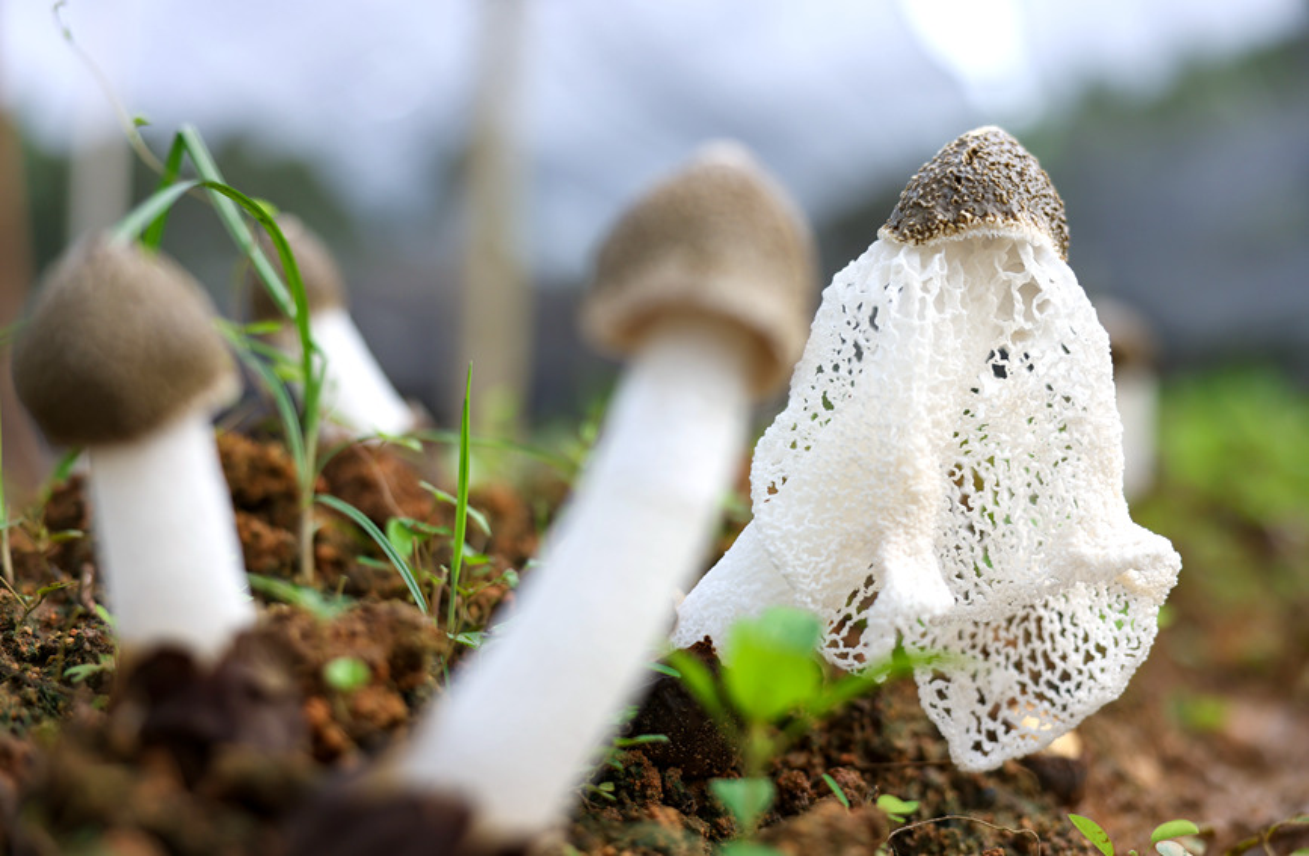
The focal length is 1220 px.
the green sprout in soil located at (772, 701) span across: 4.9 cm
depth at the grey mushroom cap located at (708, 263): 23.1 cm
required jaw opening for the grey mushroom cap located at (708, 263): 4.2 cm
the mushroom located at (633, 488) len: 14.0 cm
